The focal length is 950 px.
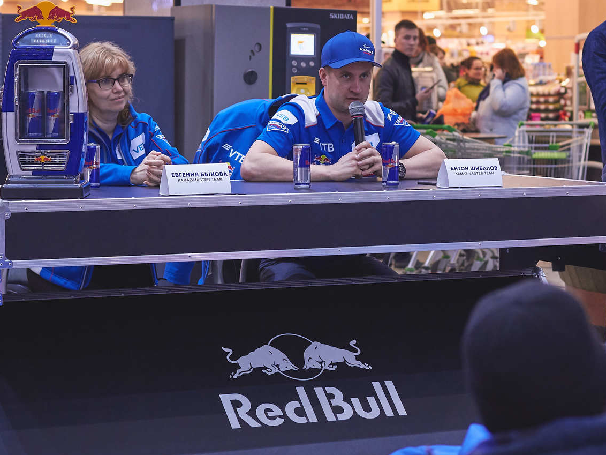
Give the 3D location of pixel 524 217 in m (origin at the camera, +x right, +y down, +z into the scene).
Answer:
(0.72, -0.03, 3.07)

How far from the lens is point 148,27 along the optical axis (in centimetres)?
552

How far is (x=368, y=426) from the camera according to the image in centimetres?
303

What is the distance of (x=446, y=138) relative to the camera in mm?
6107

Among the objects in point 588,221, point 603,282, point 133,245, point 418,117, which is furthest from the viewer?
point 418,117

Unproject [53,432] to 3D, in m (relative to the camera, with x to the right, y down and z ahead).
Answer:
(-0.72, 0.59, 2.81)

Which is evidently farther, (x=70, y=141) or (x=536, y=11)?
(x=536, y=11)

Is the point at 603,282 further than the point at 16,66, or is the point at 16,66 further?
the point at 603,282

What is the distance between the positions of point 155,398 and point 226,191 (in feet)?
2.20

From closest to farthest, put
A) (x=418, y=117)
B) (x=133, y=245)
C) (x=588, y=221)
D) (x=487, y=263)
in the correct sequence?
1. (x=133, y=245)
2. (x=588, y=221)
3. (x=487, y=263)
4. (x=418, y=117)

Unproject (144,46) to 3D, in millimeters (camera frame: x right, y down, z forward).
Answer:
(-906, -1035, 5500)

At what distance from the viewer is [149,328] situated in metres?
3.07

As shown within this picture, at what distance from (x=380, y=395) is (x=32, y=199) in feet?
4.15

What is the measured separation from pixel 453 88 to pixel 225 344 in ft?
24.2

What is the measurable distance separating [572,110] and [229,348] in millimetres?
10354

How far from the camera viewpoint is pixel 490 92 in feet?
27.7

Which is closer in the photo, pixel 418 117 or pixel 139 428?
pixel 139 428

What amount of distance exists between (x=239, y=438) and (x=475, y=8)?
67.3ft

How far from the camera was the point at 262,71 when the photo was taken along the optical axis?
18.1ft

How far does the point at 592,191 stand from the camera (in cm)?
317

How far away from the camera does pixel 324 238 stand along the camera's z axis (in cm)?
286

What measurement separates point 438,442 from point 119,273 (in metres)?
1.30

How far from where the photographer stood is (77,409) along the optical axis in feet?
9.43
